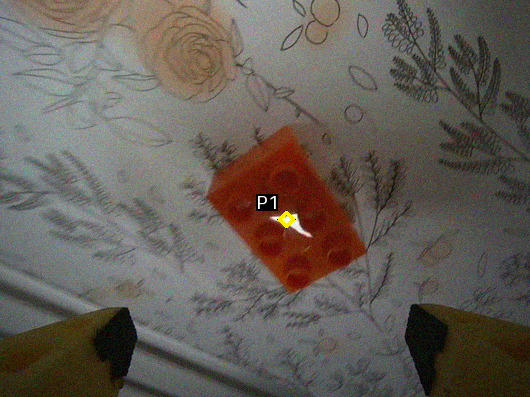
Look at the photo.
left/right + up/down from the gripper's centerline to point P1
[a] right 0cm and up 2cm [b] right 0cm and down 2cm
a

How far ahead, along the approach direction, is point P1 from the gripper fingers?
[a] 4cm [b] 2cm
b

